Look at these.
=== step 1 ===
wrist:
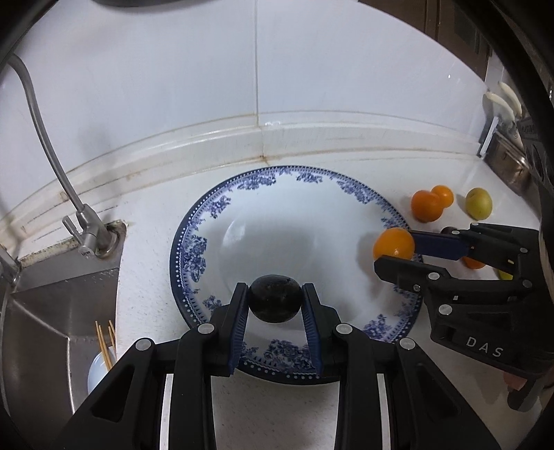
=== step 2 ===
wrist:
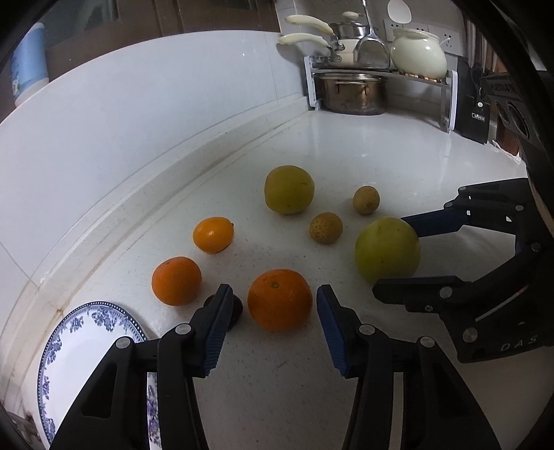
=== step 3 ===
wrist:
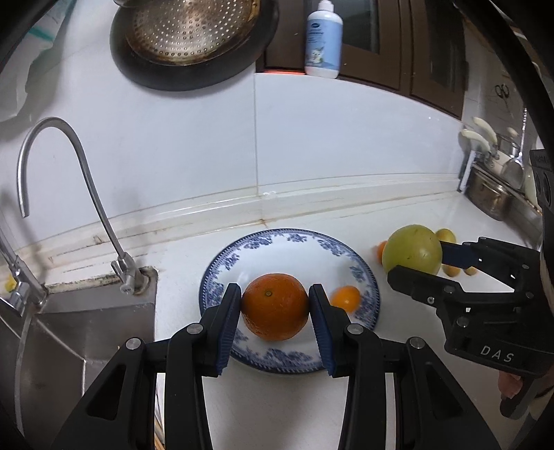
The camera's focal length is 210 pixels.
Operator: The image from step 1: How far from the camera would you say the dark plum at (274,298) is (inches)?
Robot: approximately 4 inches
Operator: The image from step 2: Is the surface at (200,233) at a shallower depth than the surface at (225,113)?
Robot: yes
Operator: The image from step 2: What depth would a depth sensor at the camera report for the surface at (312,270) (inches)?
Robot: approximately 7 inches
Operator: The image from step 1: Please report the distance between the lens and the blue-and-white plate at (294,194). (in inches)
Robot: approximately 9 inches
